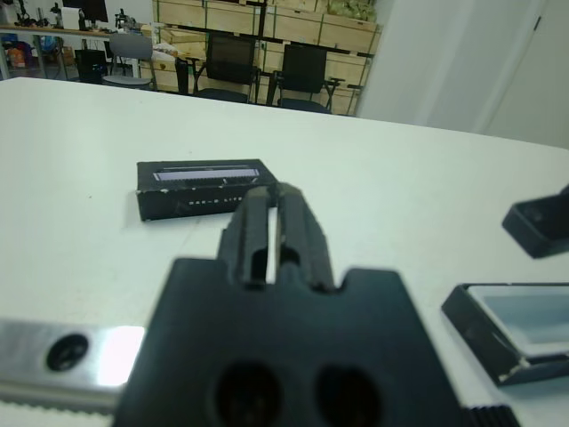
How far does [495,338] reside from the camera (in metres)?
0.125

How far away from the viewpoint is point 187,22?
234.0 centimetres

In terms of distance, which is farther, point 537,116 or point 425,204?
point 537,116

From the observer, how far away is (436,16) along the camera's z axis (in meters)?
1.959

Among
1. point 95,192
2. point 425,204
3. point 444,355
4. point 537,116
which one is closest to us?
point 444,355

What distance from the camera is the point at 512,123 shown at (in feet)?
6.616

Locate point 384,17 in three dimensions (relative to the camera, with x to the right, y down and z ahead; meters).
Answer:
(0.927, -1.582, 2.081)

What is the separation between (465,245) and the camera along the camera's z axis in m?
0.225

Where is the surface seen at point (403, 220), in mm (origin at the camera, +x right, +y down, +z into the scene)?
(127, 5, 248)

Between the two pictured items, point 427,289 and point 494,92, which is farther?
point 494,92

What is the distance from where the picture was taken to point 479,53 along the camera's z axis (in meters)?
2.029

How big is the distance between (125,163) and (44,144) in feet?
0.322

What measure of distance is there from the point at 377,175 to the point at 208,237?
241 mm

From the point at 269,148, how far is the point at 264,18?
241.0cm

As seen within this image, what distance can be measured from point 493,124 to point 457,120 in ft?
0.910

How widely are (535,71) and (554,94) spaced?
11.36 inches

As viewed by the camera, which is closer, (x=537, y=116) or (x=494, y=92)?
(x=537, y=116)

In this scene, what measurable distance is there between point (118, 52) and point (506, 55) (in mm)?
3149

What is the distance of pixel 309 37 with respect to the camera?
2.207 metres

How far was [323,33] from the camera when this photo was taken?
2.188m

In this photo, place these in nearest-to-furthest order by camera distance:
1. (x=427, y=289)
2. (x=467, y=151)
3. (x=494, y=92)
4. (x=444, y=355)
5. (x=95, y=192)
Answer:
(x=444, y=355) < (x=427, y=289) < (x=95, y=192) < (x=467, y=151) < (x=494, y=92)

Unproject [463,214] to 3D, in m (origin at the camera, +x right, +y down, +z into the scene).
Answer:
(0.204, 0.000, 0.274)

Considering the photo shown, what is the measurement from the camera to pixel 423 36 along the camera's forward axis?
2.033m
